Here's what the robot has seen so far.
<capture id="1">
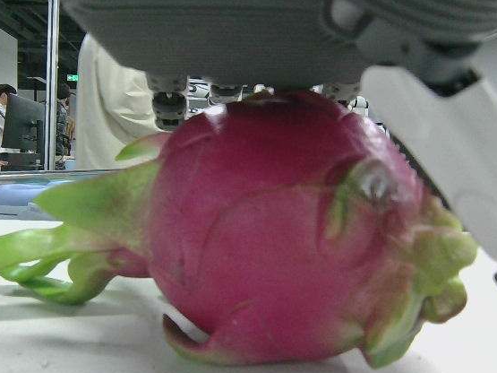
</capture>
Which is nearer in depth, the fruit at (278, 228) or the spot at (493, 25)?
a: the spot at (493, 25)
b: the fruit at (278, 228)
a
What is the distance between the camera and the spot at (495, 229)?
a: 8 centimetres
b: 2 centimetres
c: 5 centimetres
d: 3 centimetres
a
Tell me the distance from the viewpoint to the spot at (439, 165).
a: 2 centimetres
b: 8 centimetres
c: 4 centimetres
b
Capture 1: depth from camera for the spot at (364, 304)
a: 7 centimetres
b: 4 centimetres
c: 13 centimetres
c
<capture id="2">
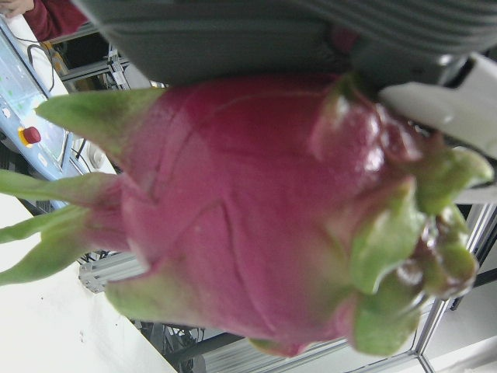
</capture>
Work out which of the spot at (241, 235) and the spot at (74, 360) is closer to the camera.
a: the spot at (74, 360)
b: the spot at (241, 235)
b
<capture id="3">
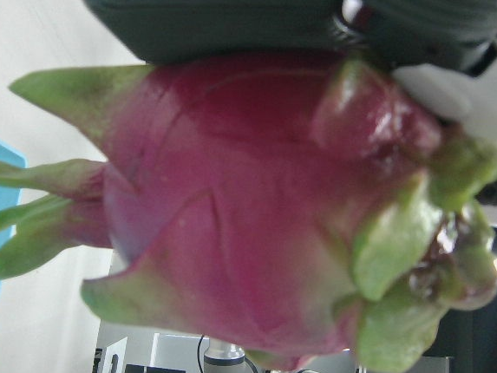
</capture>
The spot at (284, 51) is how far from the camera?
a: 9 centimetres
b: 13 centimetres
a
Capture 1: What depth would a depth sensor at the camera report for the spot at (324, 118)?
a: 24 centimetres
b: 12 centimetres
b
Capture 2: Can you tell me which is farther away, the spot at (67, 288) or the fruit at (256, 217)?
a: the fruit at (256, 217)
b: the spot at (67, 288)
b
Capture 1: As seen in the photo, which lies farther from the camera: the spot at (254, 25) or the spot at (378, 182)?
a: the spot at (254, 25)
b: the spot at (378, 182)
b
